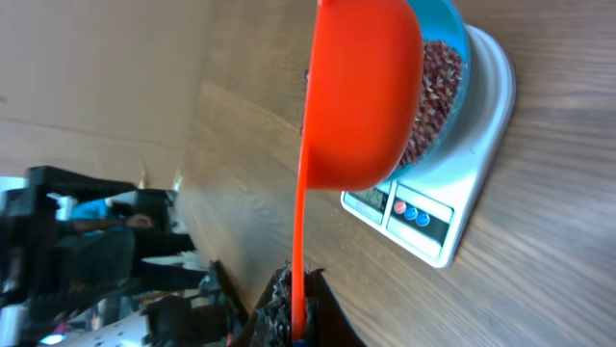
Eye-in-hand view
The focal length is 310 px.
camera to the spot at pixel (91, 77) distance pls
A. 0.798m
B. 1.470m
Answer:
A.
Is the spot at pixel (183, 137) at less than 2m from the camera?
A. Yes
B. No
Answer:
A.
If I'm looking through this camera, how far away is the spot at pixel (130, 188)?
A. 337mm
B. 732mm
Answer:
A.
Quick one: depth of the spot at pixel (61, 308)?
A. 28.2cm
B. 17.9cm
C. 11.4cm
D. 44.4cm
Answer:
A.
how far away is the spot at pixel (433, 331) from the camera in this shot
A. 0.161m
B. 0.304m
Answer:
B.
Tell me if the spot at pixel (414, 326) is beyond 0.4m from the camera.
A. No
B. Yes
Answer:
A.
